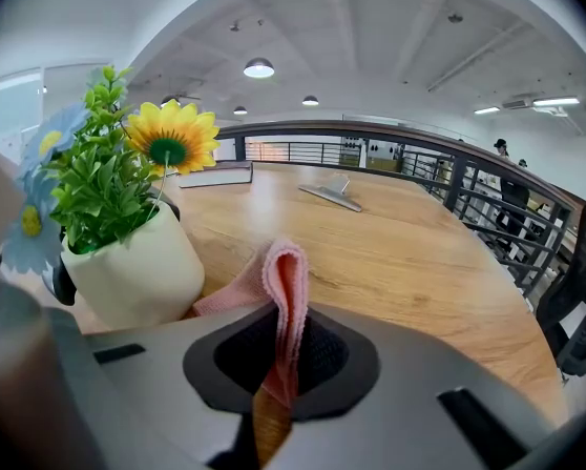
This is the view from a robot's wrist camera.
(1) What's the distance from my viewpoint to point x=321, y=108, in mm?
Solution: Approximately 4524 millimeters
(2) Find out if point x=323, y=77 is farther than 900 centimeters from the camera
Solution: No
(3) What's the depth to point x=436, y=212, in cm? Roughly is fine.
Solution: Approximately 30 centimeters
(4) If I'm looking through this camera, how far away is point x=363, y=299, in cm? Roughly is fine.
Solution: Approximately 13 centimeters
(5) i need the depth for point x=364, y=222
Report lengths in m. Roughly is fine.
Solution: Approximately 0.25 meters
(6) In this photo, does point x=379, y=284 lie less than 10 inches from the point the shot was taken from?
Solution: Yes
